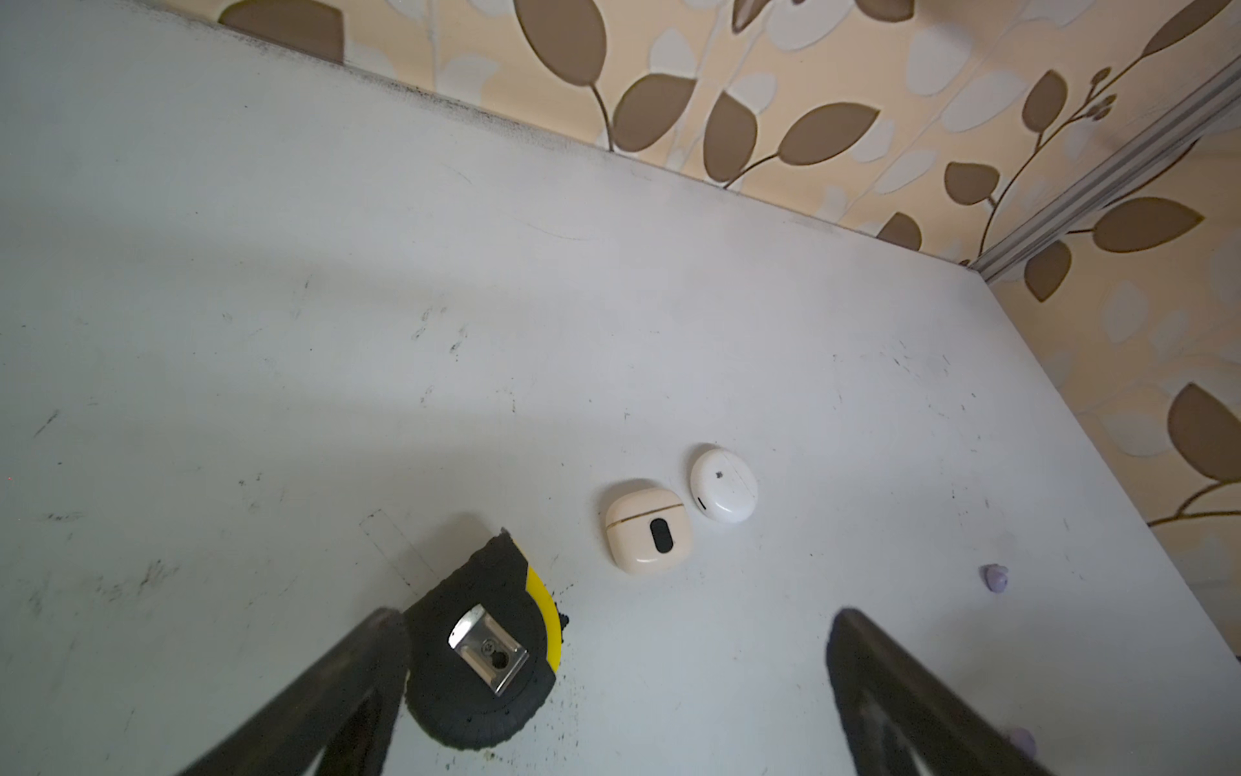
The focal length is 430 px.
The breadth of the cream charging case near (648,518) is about 5.2 cm.
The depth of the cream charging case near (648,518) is 25.9 cm.
